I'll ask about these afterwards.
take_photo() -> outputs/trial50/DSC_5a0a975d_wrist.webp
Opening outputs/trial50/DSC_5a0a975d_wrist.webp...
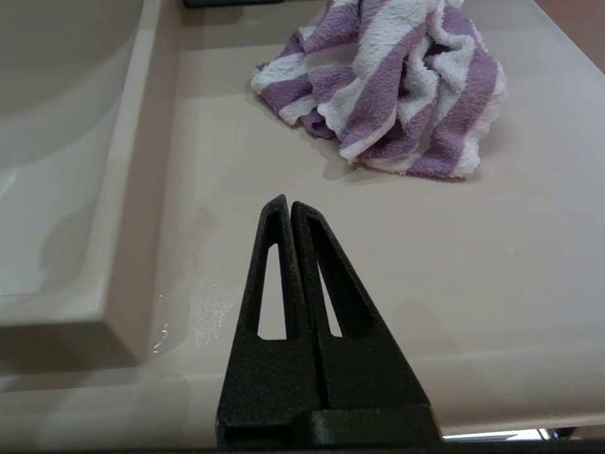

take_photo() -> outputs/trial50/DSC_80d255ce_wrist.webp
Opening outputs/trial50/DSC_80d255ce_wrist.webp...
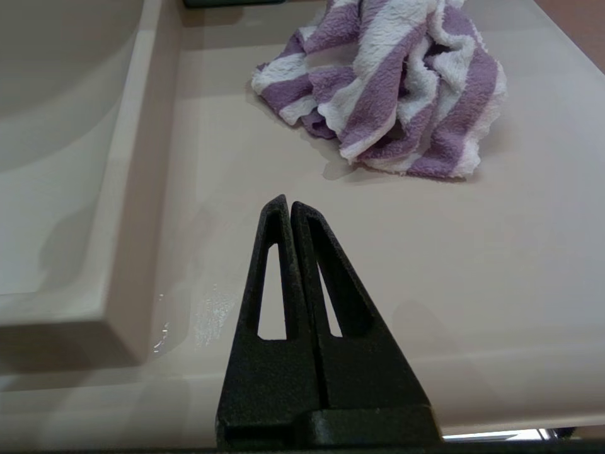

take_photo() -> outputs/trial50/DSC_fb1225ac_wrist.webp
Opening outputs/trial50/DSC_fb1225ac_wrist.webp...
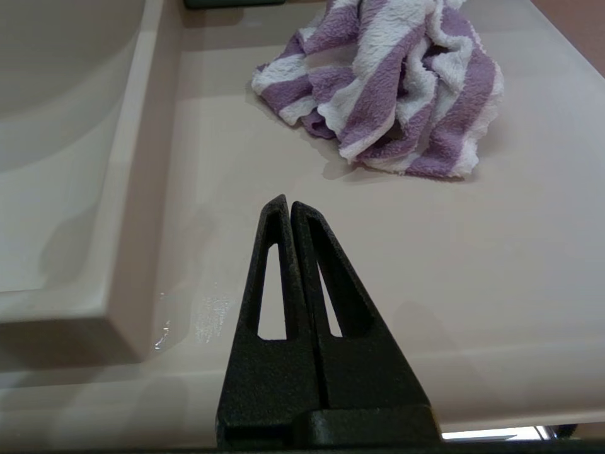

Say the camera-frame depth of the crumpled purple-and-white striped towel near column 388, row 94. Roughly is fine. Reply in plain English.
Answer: It's about 25 centimeters away.
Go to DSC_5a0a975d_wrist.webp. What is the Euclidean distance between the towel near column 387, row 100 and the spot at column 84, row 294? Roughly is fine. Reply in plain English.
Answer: Straight line: 20 centimeters.
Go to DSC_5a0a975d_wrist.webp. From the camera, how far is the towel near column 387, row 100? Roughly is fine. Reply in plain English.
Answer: It's 25 centimeters away.
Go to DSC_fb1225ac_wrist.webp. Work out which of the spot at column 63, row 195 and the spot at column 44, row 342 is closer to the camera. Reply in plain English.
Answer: Going with the spot at column 44, row 342.
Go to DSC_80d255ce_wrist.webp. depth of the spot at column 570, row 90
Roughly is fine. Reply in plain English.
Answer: Looks like 33 centimeters.
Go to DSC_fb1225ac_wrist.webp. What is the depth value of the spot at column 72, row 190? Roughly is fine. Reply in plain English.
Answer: It's about 31 centimeters away.
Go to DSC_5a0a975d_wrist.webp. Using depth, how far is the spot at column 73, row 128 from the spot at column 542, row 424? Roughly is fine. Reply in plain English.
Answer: About 39 centimeters apart.
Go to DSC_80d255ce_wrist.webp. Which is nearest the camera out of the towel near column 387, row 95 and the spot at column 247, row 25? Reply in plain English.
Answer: That would be the towel near column 387, row 95.
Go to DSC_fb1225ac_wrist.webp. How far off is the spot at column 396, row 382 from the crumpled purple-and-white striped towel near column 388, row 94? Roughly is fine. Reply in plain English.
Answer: Straight line: 21 centimeters.
